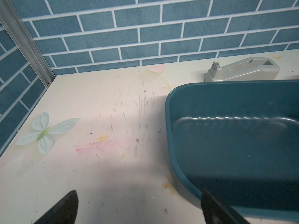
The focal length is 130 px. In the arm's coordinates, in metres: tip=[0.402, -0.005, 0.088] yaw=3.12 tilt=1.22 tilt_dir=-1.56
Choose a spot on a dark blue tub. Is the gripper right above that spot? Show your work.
Dark blue tub: at (235, 118)
Where the gripper would land: (143, 213)
Gap right in the picture ≈ 0.173 m
Gap up in the picture ≈ 0.131 m
Picture right, in the arm's axes = (cos(yaw), sin(yaw)) = (cos(3.12), sin(3.12)) = (-1.000, 0.022)
Picture up, in the arm's axes = (-sin(yaw), cos(yaw)) = (-0.022, -1.000)
Move = gap right * picture right + gap up * picture up = 0.173 * (-1.000, 0.022) + 0.131 * (-0.022, -1.000) = (-0.176, -0.127) m
New position = tip + move = (0.402, -0.005) + (-0.176, -0.127) = (0.226, -0.132) m
Distance to move = sqrt((-0.176)^2 + (-0.127)^2) = 0.217 m
Lined up (within 0.02 m)? 0.217 >= 0.02, so no
